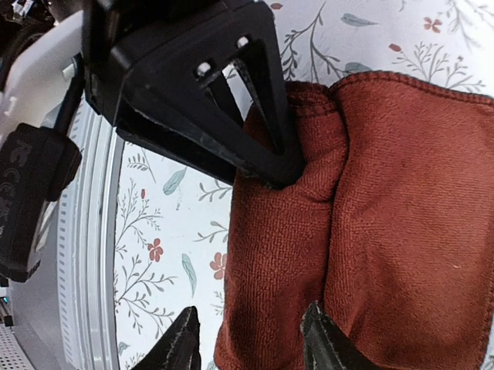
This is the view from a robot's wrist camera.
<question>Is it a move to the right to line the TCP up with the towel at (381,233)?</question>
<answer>yes</answer>
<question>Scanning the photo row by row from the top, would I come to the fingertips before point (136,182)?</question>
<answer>no</answer>
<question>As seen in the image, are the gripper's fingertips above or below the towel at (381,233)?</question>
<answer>below</answer>
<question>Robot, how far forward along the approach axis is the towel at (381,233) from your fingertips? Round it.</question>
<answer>about 0.03 metres</answer>
